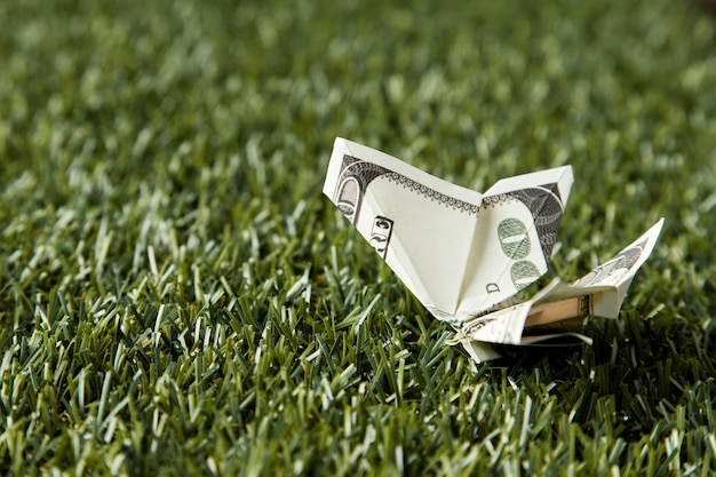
the folded dollar bill len	8 centimeters.
sensor-to-folded dollar bill distance	34 centimeters.
